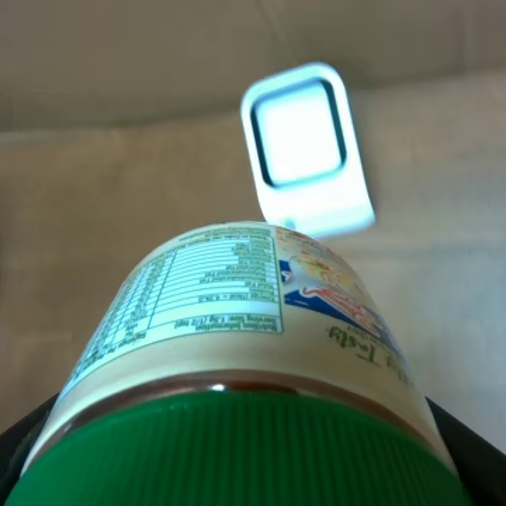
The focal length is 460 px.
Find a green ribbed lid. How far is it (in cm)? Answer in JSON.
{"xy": [205, 447], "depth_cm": 5.2}
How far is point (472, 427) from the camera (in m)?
0.337
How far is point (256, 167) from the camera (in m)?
0.381
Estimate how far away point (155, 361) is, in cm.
6.5
